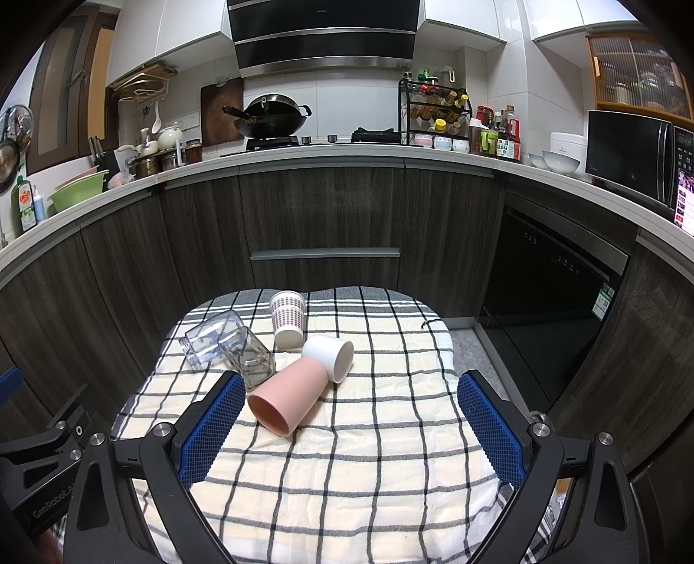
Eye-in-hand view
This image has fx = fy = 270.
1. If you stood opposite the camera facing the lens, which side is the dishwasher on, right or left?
Left.
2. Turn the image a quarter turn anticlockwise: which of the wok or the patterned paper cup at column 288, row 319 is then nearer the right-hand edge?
The patterned paper cup.
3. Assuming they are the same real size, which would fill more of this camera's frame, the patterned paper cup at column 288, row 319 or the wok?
The patterned paper cup.
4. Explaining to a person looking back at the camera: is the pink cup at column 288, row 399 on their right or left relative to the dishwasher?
Right.
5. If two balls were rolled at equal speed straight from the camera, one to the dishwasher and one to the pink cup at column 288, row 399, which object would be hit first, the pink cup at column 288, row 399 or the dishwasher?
The pink cup.
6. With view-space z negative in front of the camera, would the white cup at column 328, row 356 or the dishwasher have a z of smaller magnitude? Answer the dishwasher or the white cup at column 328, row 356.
The white cup.
